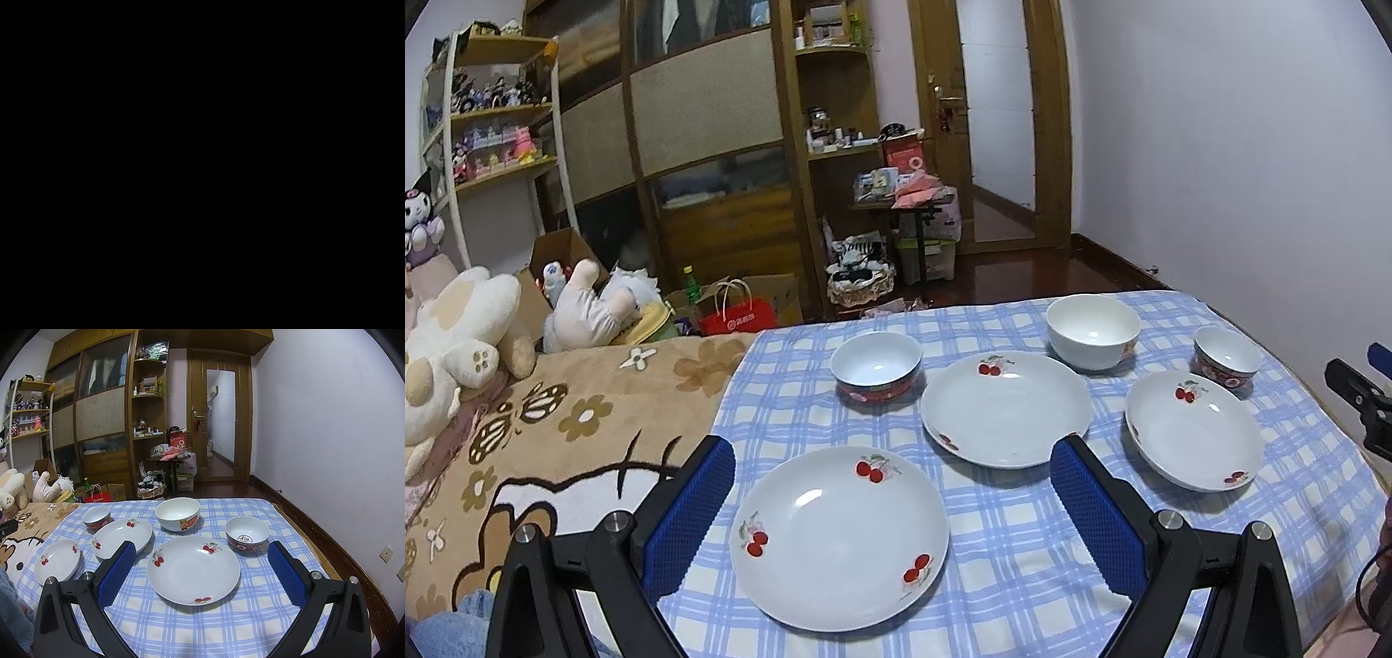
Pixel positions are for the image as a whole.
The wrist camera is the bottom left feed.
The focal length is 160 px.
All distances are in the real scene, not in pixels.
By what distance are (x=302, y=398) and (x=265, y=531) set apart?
1285mm

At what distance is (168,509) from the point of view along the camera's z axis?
476 millimetres

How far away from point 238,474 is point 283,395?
1.267m

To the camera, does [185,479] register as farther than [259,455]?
No

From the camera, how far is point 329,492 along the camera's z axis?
827mm

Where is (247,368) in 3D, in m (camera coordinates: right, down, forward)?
(0.633, -1.773, 1.548)

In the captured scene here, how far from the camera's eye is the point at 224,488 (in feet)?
6.536

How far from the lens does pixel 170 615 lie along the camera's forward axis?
20.2 centimetres

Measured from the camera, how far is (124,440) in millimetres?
1352

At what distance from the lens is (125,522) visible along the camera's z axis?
434mm

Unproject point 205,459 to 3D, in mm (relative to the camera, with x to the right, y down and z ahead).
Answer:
(56, -497, 2046)

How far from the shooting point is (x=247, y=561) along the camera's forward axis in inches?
12.27

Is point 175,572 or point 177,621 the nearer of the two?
point 177,621

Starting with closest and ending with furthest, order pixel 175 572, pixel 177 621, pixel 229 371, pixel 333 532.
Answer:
pixel 177 621 < pixel 175 572 < pixel 333 532 < pixel 229 371

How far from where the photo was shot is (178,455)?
1294 millimetres

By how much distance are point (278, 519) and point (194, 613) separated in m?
0.405

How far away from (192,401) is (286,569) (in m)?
2.061
